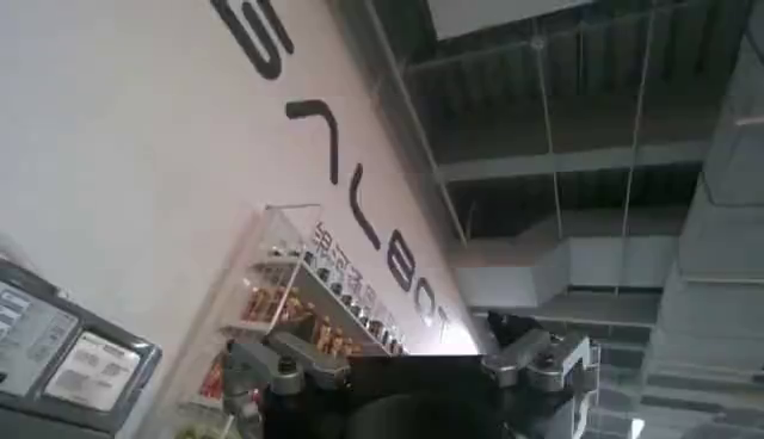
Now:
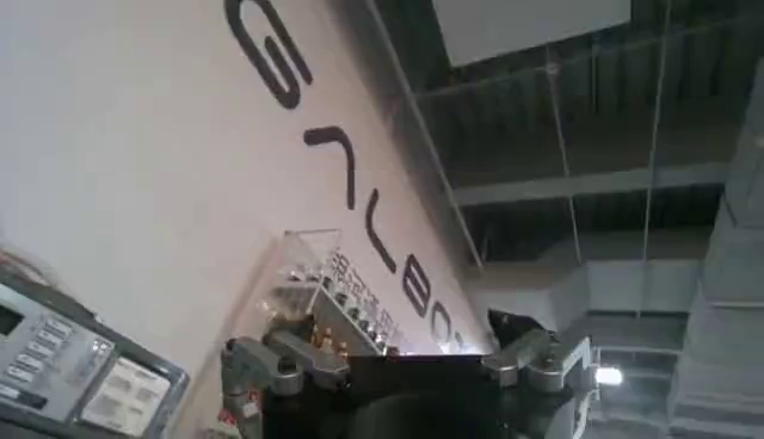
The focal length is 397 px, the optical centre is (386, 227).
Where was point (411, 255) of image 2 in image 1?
[396, 231]
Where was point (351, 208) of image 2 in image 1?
[334, 182]
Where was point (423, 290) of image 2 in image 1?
[407, 265]
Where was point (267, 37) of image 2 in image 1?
[246, 2]
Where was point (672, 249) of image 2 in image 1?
[651, 227]
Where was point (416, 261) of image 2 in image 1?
[401, 237]
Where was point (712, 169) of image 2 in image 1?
[692, 148]
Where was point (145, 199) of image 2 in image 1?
[118, 172]
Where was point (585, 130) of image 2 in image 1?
[571, 107]
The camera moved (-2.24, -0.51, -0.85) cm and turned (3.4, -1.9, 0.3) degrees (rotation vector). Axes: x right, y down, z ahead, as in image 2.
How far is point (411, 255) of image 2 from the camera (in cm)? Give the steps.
Same point in image 1: (396, 231)
Lens distortion: small
With the camera's turn undone = (396, 231) rotated by (-3.4, 1.9, -0.3) degrees = (409, 255)
Shift in x = 409 - 411 = -2 px, too small to triangulate
Depth: about 371.0 cm
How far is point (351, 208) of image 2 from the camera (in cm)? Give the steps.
Same point in image 1: (334, 182)
Lens distortion: small
With the camera's turn undone = (334, 182) rotated by (-3.4, 1.9, -0.3) degrees = (347, 206)
Shift in x = 347 - 351 = -4 px, too small to triangulate
Depth: about 289.4 cm
